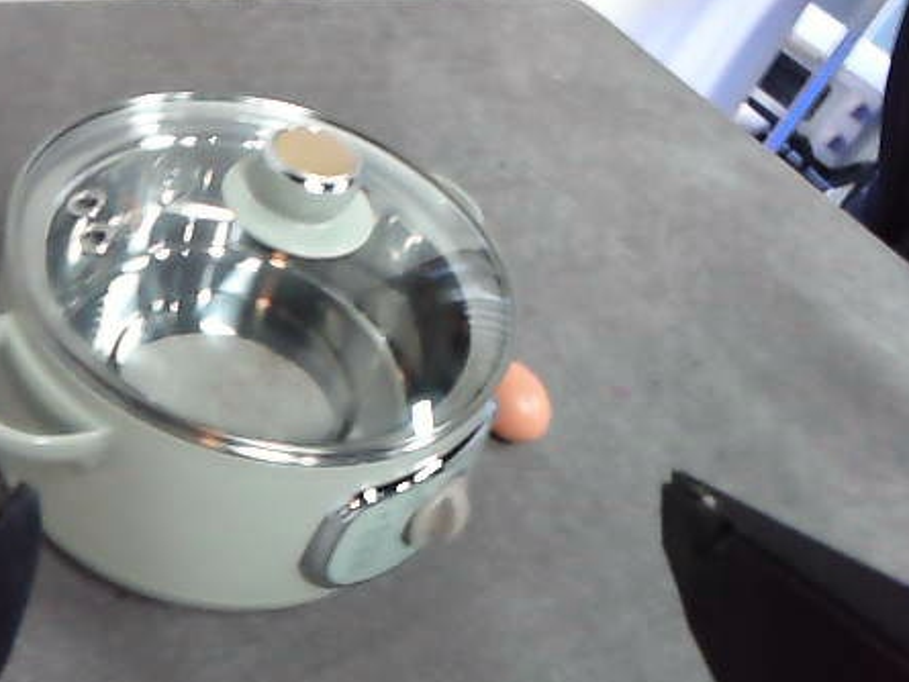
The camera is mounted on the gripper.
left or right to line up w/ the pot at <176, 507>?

left

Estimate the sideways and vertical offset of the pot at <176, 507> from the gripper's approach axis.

left: 2.7 inches / down: 5.0 inches

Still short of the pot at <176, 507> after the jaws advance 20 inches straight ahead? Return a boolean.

false

